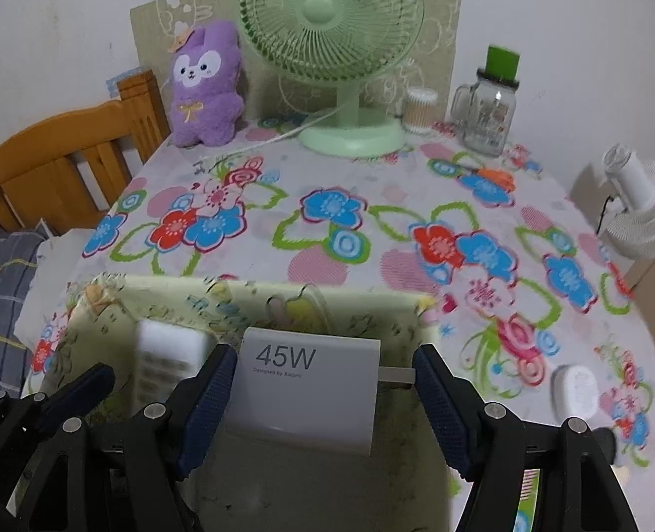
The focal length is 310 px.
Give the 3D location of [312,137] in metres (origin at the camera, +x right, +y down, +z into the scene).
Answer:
(-0.023, -0.193, 0.431)

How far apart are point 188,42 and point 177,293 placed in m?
0.47

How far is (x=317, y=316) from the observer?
0.481 ft

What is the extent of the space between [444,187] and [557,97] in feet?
1.48

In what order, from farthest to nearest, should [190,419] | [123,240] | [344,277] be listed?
[123,240]
[344,277]
[190,419]

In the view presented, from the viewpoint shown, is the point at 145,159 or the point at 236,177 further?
the point at 145,159

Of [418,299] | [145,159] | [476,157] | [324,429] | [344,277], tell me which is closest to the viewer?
[324,429]

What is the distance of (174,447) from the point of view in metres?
0.06

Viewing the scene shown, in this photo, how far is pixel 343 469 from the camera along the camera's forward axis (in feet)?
0.53

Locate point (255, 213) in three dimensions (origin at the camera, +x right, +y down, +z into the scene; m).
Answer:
(-0.080, -0.059, 0.332)

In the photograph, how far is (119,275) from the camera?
146mm

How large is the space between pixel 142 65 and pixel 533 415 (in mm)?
761

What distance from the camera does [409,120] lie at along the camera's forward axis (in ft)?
1.55

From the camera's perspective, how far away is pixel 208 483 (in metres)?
0.15

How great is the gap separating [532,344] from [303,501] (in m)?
0.22

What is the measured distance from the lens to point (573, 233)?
0.32 m

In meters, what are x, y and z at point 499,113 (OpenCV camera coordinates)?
(0.268, -0.239, 0.379)

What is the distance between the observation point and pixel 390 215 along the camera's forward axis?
328 millimetres

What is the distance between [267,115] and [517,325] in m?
0.54

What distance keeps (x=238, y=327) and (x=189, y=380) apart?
0.233 feet

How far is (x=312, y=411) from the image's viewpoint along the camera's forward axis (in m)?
0.10

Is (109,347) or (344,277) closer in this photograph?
(109,347)
